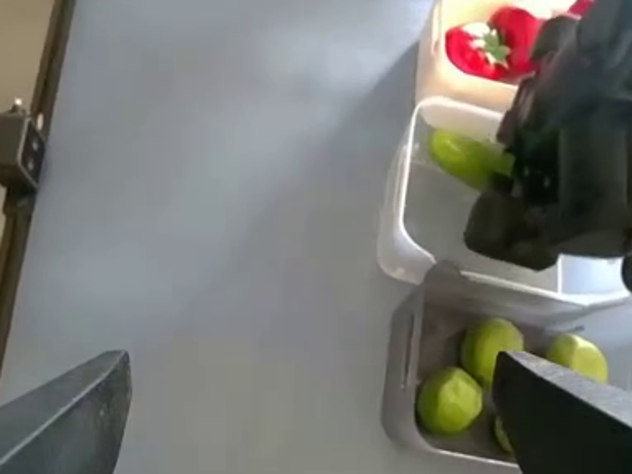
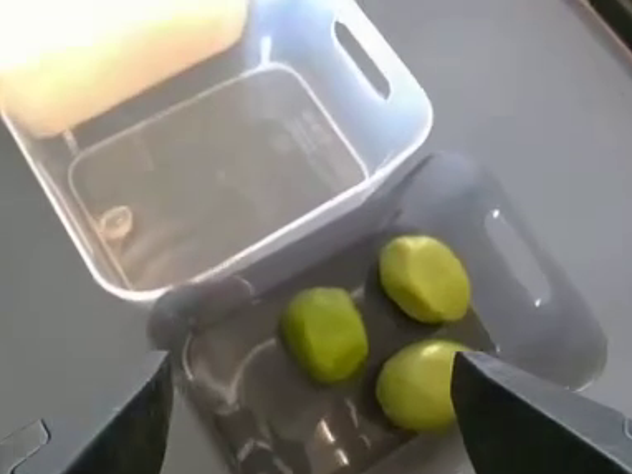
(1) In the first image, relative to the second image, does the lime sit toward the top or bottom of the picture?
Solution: bottom
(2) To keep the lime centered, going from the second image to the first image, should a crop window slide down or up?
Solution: down
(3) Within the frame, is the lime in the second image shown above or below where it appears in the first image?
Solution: above
